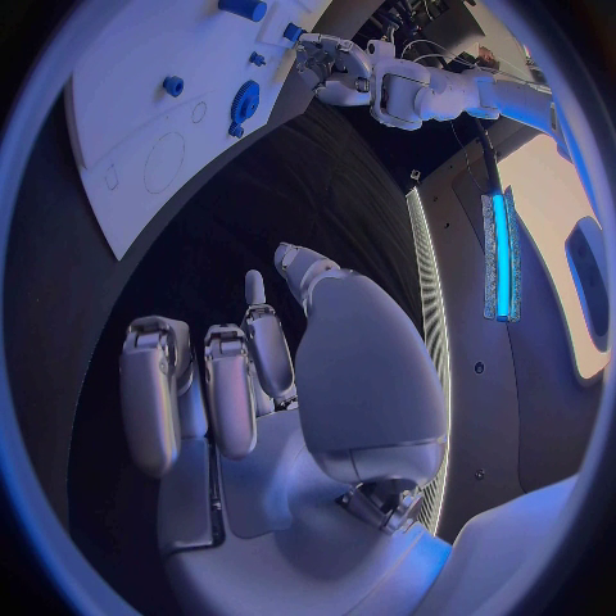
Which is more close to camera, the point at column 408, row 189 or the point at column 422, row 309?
The point at column 422, row 309.
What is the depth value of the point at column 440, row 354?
4.4 ft.
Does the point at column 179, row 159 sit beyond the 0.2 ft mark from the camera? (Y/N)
Y.
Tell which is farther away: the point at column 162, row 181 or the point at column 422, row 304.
The point at column 422, row 304.
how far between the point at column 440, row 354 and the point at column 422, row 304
1.8 ft.
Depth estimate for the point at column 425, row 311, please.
5.5 ft.
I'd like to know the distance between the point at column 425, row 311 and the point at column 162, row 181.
7.1 ft.
